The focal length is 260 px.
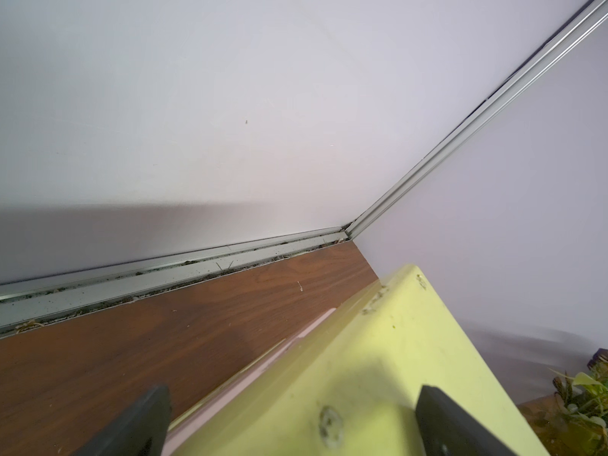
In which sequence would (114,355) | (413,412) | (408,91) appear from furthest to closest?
(408,91), (114,355), (413,412)

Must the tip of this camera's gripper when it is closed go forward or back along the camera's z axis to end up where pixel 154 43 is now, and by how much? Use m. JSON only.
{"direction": "forward", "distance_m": 0.052}

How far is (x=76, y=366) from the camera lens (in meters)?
0.205

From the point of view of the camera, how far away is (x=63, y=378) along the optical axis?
19.5 centimetres

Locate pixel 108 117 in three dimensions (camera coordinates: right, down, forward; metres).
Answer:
(-0.122, -0.064, 0.156)

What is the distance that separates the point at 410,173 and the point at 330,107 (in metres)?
0.444

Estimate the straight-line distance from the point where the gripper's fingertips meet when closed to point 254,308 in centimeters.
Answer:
28.6

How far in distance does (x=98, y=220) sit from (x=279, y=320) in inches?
10.27

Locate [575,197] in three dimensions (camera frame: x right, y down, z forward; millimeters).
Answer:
(510, -52, 524)

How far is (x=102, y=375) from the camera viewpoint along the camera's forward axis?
0.213 meters

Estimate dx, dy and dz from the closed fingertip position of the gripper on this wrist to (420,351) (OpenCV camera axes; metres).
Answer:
(0.059, -0.004, 0.027)

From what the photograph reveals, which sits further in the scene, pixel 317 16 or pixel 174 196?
pixel 174 196

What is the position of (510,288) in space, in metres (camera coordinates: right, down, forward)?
(0.448, 0.127, 0.583)

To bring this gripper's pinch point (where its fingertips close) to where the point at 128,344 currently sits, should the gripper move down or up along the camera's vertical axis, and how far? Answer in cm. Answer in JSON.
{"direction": "down", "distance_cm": 5.3}

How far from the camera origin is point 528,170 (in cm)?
55.7

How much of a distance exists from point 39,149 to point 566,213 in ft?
2.509

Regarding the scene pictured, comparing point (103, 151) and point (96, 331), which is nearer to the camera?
point (103, 151)

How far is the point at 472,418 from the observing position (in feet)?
0.239

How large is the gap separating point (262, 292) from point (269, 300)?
0.017 metres

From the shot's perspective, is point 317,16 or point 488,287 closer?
point 317,16

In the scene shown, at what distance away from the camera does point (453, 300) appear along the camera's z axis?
2.111 feet

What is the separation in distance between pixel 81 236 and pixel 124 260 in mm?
70

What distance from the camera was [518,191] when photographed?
0.568m

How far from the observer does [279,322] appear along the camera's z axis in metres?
0.378

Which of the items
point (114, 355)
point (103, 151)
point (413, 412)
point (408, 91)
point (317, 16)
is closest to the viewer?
point (413, 412)

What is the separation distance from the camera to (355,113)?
1.038 ft

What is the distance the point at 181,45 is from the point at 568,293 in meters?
0.739
